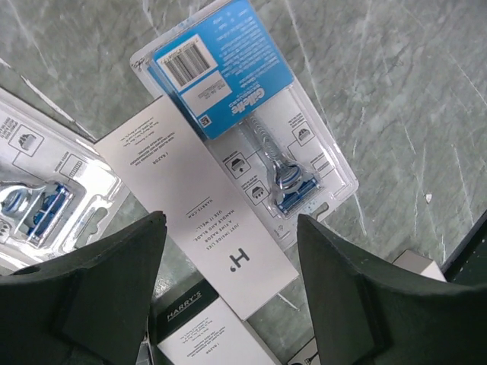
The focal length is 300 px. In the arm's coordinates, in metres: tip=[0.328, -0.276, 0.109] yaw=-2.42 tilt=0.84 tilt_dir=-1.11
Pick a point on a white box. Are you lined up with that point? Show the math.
White box: at (156, 152)
Where the gripper would land if it went straight down: (212, 203)
Offset right in the image ≈ -0.036 m
Offset up in the image ≈ 0.035 m
Image right, in the arm's axes = (cos(yaw), sin(yaw)) = (cos(-2.42), sin(-2.42)) = (-0.751, -0.661)
Image up, in the arm's axes = (-sin(yaw), cos(yaw)) = (0.661, -0.751)
Move = offset right * image right + offset up * image up = -0.036 * (-0.751, -0.661) + 0.035 * (0.661, -0.751) = (0.050, -0.002) m
New position = tip + move = (0.328, -0.276) + (0.050, -0.002) = (0.378, -0.278) m
Length of the move = sqrt(0.050^2 + (-0.002)^2) = 0.050 m
Lined up (within 0.02 m)? 0.050 >= 0.02, so no
